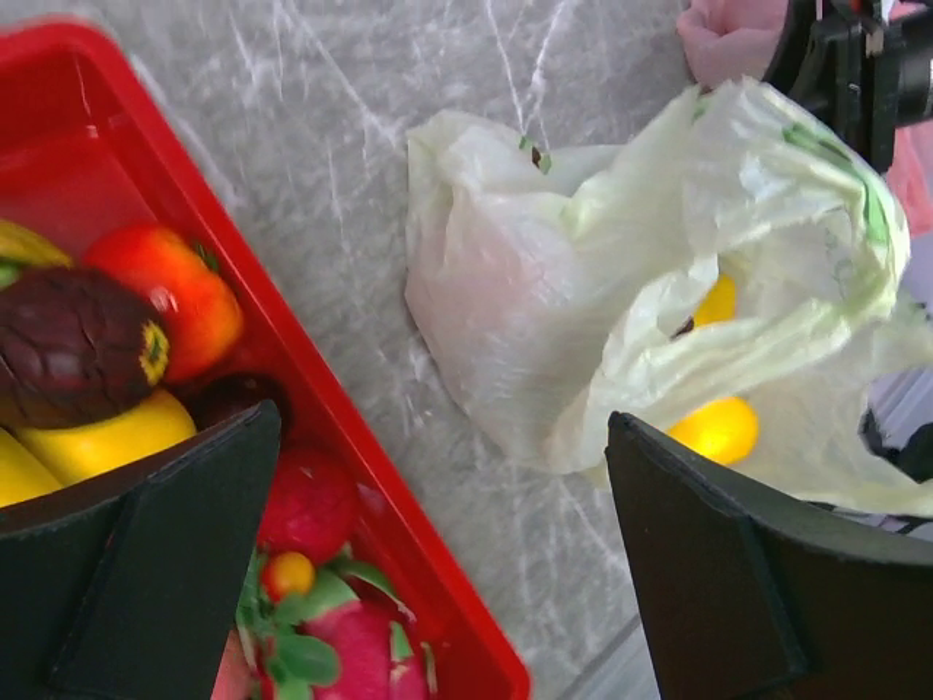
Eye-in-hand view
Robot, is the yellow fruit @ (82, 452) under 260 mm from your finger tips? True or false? true
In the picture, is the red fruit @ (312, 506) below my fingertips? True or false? true
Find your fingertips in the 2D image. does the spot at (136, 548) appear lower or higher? lower
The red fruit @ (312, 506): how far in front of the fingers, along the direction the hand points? 4.4 cm
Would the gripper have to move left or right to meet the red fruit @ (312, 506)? left
